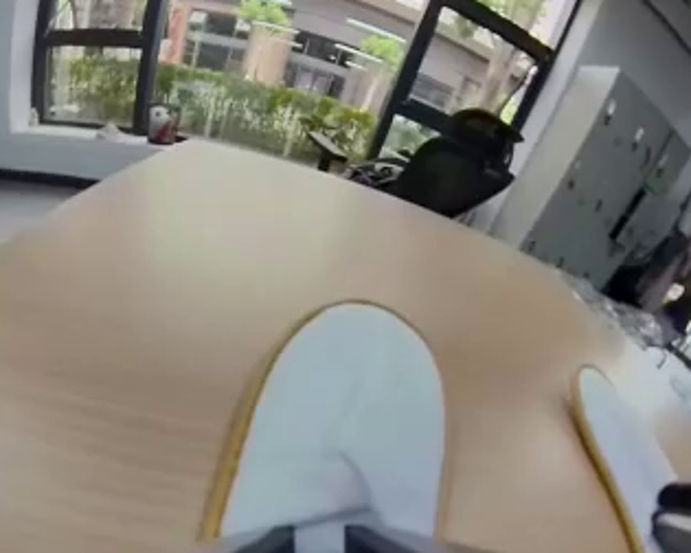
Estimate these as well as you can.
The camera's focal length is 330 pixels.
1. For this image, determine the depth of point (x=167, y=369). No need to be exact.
0.14 m
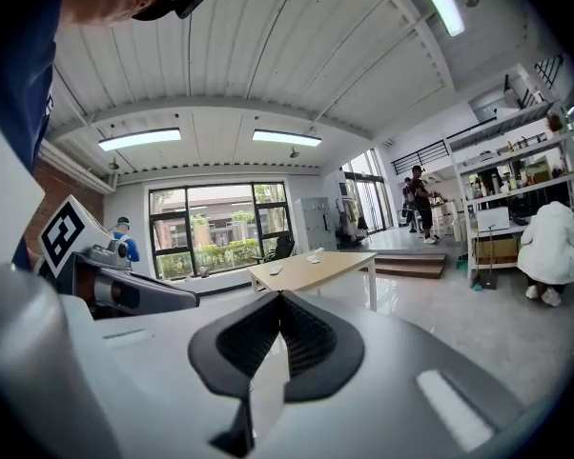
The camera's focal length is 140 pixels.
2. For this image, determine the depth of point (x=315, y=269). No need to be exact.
1.11 m
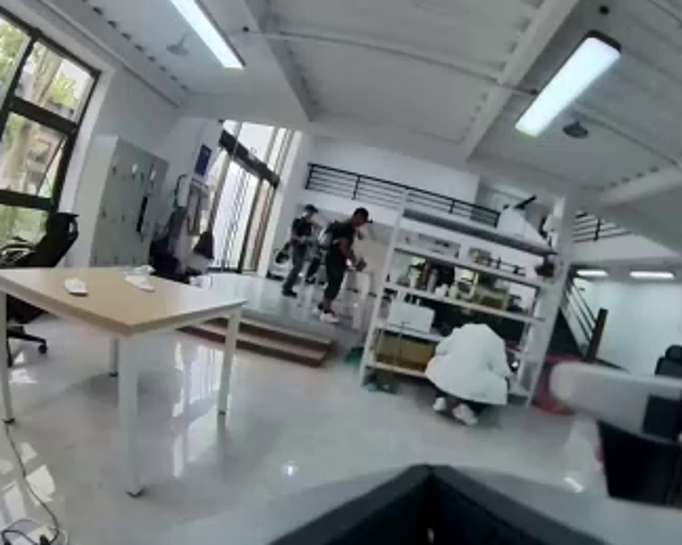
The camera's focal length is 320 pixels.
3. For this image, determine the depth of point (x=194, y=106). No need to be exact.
4.00 m
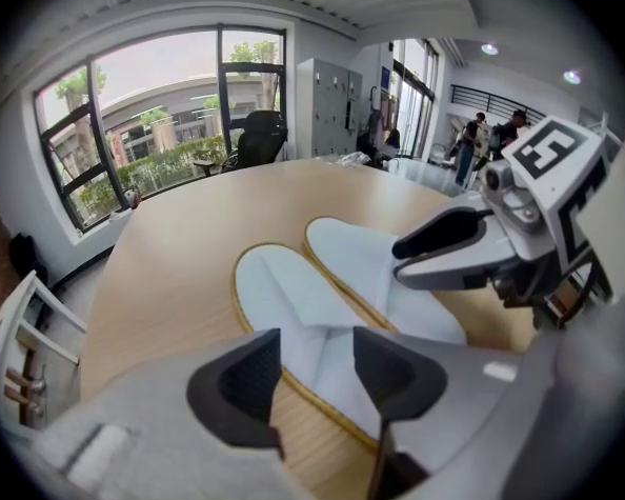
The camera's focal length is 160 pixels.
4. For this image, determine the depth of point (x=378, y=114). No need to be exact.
2.16 m
